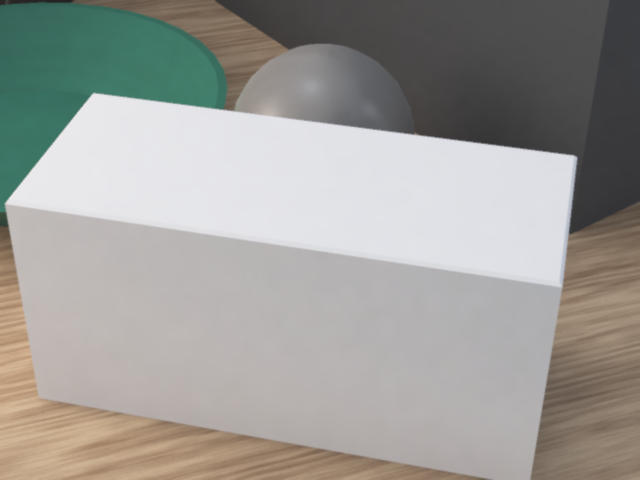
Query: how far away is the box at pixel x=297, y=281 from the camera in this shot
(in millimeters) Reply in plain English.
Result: Maybe 269 millimeters.
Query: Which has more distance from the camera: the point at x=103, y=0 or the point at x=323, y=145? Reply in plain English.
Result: That would be the point at x=103, y=0.
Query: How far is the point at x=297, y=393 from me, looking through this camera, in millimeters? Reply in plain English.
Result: I'd estimate 290 millimeters.
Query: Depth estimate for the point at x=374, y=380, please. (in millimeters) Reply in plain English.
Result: I'd estimate 281 millimeters.
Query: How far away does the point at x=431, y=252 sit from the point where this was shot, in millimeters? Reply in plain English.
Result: 261 millimeters, roughly.
